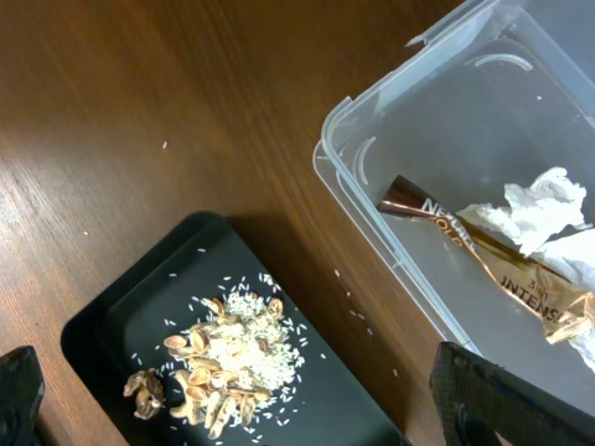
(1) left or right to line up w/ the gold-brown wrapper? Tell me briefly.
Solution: Right, that's it.
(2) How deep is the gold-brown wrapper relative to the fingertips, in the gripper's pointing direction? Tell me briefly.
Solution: 15.1 centimeters from the fingertips.
